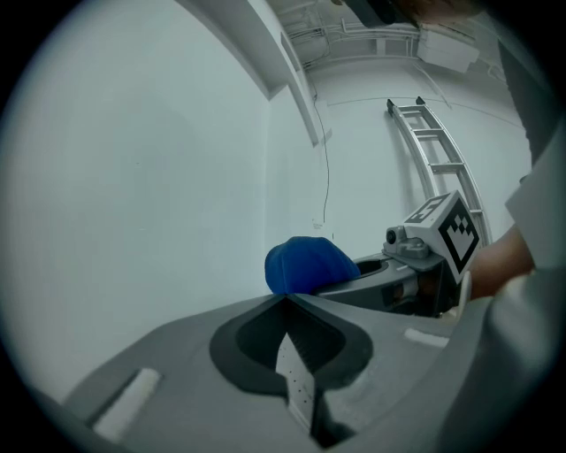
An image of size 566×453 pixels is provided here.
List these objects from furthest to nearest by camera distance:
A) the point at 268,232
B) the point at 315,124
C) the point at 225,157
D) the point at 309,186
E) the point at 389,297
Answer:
the point at 315,124, the point at 309,186, the point at 268,232, the point at 225,157, the point at 389,297

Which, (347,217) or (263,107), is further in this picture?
(347,217)

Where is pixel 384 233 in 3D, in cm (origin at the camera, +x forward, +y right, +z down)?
(100.4, 87.0, 5.7)

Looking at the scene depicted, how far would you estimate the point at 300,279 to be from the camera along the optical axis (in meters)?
0.122

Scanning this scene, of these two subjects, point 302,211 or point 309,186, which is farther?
point 309,186

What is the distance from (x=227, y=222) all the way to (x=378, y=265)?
1.209 feet

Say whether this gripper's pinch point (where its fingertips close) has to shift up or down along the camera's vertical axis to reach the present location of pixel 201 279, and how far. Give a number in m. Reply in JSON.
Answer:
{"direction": "down", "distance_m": 0.075}

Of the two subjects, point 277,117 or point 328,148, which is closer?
point 277,117

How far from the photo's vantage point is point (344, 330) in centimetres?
5.0

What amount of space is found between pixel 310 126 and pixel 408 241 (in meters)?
1.241

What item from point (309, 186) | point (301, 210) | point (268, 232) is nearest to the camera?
point (268, 232)

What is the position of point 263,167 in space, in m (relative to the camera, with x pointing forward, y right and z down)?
(0.551, -0.093, -0.258)

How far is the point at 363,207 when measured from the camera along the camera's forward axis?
109.4 cm

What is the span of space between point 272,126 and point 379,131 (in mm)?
1251

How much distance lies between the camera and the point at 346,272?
4.93 inches

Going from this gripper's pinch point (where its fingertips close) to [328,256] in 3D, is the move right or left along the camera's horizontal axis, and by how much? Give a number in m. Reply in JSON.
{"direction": "right", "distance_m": 0.036}

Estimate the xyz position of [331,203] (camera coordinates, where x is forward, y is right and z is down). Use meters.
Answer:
(1.214, 0.444, -0.223)

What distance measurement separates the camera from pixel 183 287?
9.40 inches

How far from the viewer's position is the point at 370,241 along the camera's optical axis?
1.046m

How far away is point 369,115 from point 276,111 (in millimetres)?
1273

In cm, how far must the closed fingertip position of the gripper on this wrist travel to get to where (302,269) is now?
2.1

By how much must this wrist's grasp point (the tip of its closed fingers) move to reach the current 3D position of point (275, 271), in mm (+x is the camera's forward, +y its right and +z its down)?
(28, -17, -6)

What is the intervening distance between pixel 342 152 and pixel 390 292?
146.8 cm

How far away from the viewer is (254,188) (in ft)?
1.610

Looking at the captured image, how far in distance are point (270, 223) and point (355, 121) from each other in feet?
5.137

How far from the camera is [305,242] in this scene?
136mm

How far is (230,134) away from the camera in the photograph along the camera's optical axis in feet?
1.224
